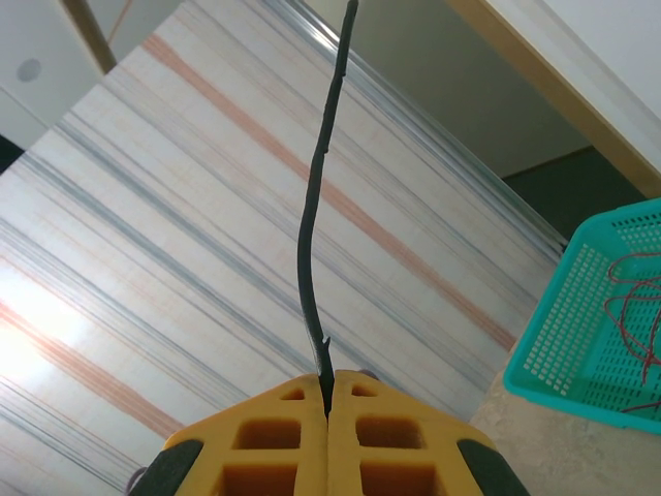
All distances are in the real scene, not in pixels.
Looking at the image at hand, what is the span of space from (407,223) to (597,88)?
15.73 inches

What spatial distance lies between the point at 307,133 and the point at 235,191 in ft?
0.613

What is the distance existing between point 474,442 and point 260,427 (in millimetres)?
36

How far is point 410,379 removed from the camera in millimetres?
832

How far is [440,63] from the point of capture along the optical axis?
262.9 centimetres

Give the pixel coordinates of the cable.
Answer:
[315, 207]

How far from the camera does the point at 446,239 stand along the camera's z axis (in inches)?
34.69

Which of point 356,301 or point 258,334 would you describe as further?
point 356,301

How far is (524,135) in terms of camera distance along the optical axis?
283.1cm

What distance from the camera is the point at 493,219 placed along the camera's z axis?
0.912 meters

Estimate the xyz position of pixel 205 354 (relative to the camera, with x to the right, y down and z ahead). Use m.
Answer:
(-0.224, 0.199, 0.739)

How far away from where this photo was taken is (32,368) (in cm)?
67.0

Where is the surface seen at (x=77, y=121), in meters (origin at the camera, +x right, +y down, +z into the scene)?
(-0.444, -0.220, 0.716)

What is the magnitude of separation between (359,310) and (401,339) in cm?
10.8

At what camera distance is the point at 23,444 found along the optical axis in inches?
26.00

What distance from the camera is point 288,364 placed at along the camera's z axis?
775mm

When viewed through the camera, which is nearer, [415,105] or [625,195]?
[415,105]

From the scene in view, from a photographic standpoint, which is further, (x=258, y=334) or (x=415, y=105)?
(x=415, y=105)
